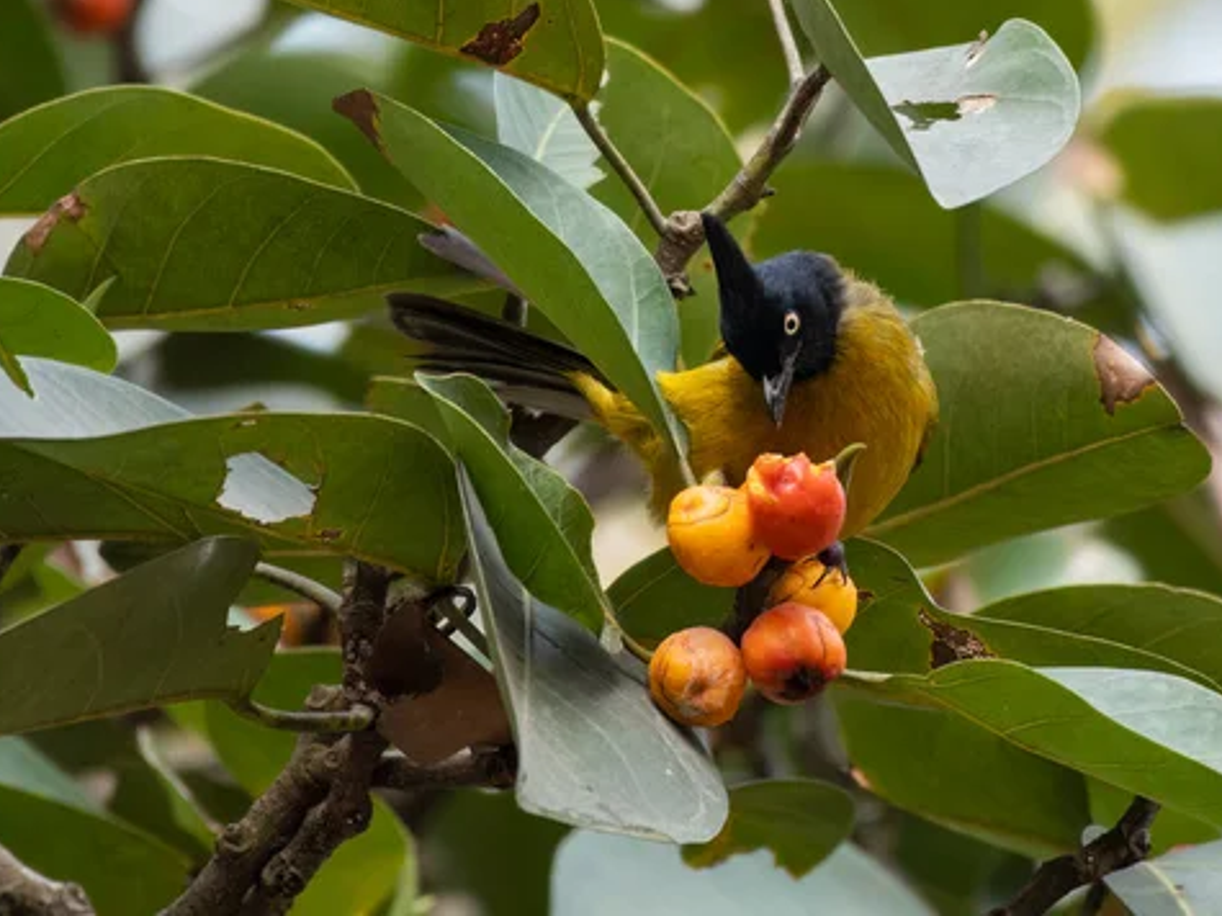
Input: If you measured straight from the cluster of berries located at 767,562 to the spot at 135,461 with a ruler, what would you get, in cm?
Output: Roughly 13.1cm
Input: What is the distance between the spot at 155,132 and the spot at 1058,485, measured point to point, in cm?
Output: Roughly 23.1cm
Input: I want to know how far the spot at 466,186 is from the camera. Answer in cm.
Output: Roughly 59.8cm
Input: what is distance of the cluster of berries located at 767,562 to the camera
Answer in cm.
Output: Roughly 60.6cm
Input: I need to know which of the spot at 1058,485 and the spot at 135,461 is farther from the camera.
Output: The spot at 1058,485
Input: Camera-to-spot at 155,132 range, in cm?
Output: Roughly 68.8cm
